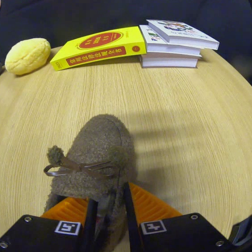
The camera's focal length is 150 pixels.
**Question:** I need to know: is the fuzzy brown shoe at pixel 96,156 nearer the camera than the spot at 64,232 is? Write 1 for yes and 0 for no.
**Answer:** 0

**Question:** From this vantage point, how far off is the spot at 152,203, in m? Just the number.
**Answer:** 0.10

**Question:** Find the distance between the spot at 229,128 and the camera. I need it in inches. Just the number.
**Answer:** 9

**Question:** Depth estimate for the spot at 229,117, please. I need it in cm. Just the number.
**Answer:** 23

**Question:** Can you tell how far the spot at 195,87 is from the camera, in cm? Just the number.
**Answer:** 28

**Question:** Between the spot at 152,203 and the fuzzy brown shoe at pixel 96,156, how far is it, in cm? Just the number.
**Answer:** 7

